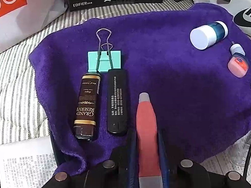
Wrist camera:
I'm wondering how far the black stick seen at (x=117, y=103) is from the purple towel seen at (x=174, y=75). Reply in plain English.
About 3.4 in apart.
